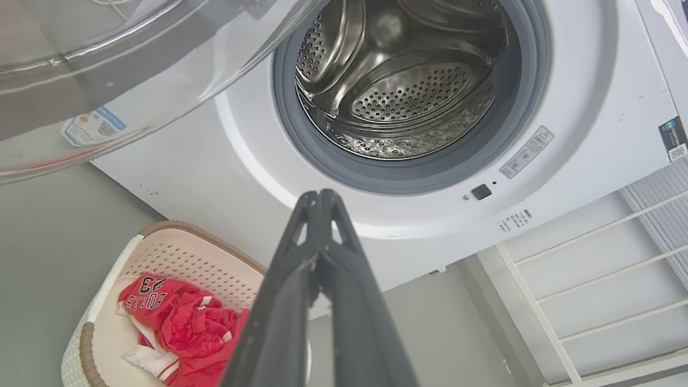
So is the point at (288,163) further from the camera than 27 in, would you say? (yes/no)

No

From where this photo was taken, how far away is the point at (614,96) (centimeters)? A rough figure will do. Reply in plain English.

The z-distance from the camera to the point at (614,96) is 42 cm.

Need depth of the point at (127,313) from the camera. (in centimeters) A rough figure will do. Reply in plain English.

Looking through the camera, the point at (127,313) is about 49 cm away.

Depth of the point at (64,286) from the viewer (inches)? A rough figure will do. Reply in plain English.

Along the camera's viewing axis, the point at (64,286) is 18 in out.

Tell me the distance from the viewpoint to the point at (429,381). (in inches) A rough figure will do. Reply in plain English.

The camera is separated from the point at (429,381) by 42 in.

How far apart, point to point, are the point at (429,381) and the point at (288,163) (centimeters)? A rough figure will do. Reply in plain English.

A string stretched from the point at (429,381) to the point at (288,163) would measure 90 cm.

